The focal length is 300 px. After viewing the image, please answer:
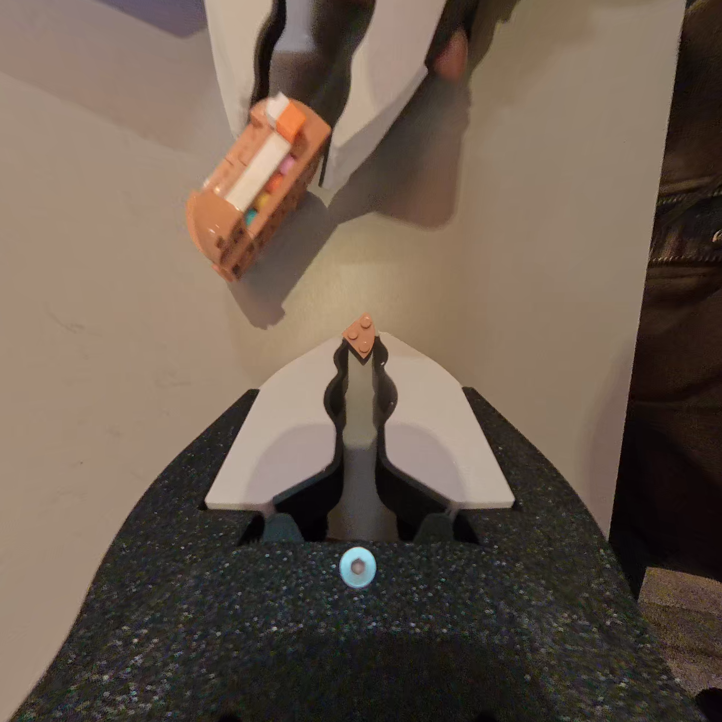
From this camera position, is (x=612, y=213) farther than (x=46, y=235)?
Yes

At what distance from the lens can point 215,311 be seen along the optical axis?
148 millimetres

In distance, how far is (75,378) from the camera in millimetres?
140

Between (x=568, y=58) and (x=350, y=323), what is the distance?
0.197m

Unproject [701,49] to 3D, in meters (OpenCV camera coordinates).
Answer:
(0.192, -0.176, 0.171)

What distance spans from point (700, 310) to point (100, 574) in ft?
0.824

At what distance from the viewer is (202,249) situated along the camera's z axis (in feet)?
0.333

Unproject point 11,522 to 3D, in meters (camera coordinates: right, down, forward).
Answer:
(-0.154, 0.071, 0.134)

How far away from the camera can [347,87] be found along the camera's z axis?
161 mm

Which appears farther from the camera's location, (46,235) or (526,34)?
(526,34)

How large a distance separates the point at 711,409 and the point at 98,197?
0.322 m

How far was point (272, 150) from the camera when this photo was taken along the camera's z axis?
0.335 feet

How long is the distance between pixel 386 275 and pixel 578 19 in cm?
19.0

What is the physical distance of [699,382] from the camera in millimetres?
155

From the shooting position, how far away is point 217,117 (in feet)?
0.508

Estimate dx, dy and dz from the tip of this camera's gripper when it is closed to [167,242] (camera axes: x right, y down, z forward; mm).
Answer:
(-94, -48, 4)

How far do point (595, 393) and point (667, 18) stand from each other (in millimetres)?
227

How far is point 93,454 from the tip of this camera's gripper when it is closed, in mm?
132

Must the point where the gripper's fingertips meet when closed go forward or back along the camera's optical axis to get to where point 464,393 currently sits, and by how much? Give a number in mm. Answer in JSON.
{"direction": "back", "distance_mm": 51}

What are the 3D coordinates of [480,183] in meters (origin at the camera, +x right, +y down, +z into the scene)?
(0.064, -0.095, 0.163)

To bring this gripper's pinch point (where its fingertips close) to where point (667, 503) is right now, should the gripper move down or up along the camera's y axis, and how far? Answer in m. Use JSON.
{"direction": "down", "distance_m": 0.098}

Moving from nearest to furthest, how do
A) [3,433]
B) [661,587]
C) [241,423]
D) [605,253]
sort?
[241,423] → [3,433] → [605,253] → [661,587]

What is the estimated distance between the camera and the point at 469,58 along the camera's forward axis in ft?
0.548

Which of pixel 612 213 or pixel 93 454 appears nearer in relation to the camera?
pixel 93 454

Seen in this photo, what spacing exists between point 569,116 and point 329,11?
5.62 inches

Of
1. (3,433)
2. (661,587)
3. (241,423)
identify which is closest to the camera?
(241,423)

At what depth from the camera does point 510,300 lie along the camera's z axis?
159mm
